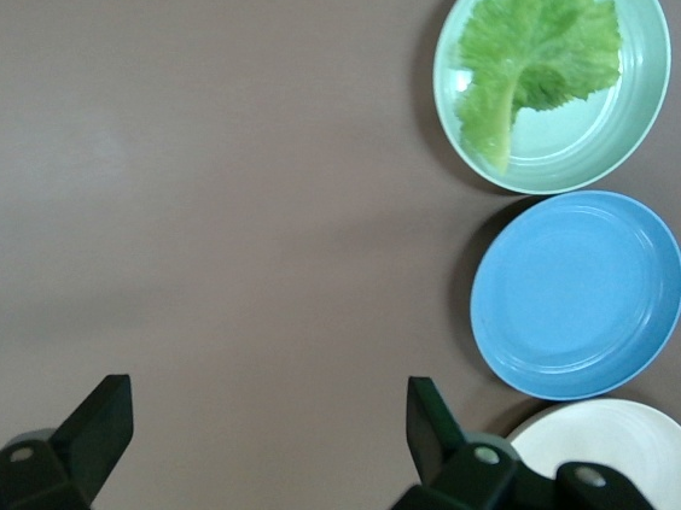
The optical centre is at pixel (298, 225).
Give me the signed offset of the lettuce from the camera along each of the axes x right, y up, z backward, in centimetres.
(19.8, 14.8, -37.9)
